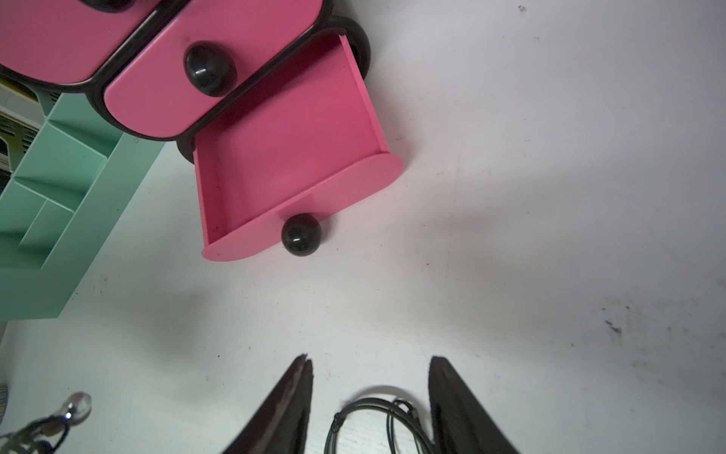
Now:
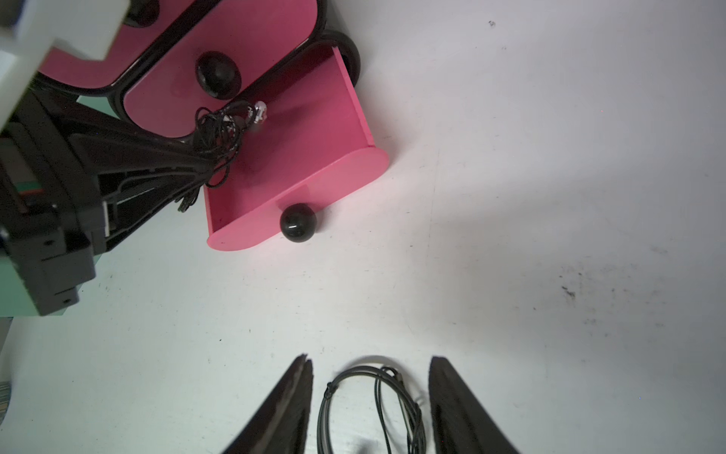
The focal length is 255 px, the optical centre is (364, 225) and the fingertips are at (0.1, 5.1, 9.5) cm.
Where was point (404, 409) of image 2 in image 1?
[420, 448]
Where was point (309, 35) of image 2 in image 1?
[314, 22]
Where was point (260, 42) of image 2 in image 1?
[257, 30]
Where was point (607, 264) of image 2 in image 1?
[661, 298]
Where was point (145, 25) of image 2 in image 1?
[121, 10]
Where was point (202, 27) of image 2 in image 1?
[190, 13]
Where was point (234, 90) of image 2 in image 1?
[229, 86]
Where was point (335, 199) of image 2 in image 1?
[342, 208]
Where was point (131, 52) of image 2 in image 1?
[108, 42]
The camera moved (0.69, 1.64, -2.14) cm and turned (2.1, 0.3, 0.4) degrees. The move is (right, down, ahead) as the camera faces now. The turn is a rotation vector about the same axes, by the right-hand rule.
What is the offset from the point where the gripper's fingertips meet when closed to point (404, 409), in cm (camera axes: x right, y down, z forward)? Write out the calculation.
Match in image 1: (420, 448)
Lens distortion: small
Corrected for the turn = (420, 448) rotated by (-2.1, -0.3, -0.4) degrees = (422, 464)
Parallax in y = 464 - 409 = 55 px
Pixels from centre = 464 - 225 = 239 px
Depth = (focal length · move down - pixels from centre · move ahead) / parallax = (255 · 1.64 - 239 · (-2.14)) / 55 = (418.2 - (-511.46)) / 55 = 929.66 / 55 = 16.9 cm
Right of the camera ≈ 2.6 cm
Down from the camera ≈ 11.4 cm
Offset = (right, down, depth) - fingertips = (2.6, 11.4, 16.9) - (0.1, 5.1, 9.5) = (2.5, 6.3, 7.4) cm
If I closed now, would that point be between the fingertips? no
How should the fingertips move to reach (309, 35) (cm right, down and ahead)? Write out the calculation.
Match in image 1: (314, 22)
Lens distortion: small
Corrected for the turn = (314, 22) rotated by (-2.1, -0.3, -0.4) degrees = (313, 37)
Parallax in x = 313 - 309 = 4 px, too small to triangulate
Depth ≈ 20.3 cm
Right of the camera ≈ -4.4 cm
Down from the camera ≈ -14.1 cm
Offset = (right, down, depth) - fingertips = (-4.4, -14.1, 20.3) - (0.1, 5.1, 9.5) = (-4.5, -19.2, 10.8) cm
If I closed now, would that point be between the fingertips? no
